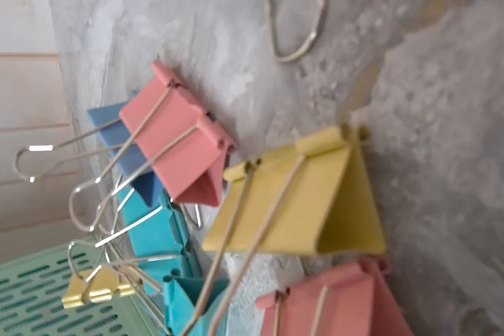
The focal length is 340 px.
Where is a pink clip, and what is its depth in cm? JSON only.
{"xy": [190, 167], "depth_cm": 11.1}
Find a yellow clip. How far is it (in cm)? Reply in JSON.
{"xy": [326, 215], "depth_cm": 6.4}
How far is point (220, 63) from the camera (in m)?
0.107
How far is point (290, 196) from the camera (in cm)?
7.5
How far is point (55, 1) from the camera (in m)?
0.248
